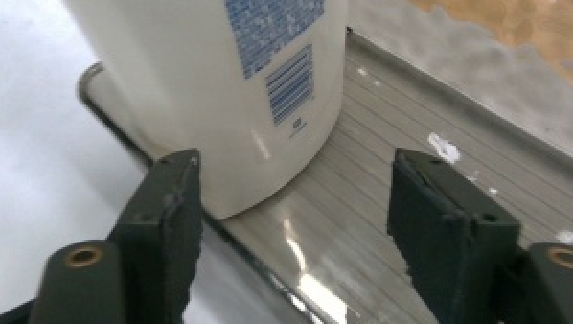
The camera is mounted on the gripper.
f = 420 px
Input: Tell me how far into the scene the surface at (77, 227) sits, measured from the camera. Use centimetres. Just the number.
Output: 20.2
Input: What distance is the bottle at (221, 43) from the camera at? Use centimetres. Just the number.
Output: 11.3
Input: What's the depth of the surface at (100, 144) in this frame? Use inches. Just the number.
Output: 8.9
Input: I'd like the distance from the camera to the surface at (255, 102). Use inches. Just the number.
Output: 5.4
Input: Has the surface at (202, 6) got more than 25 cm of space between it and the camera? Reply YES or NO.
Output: NO
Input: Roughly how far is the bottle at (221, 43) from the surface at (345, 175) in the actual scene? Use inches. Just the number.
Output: 4.4
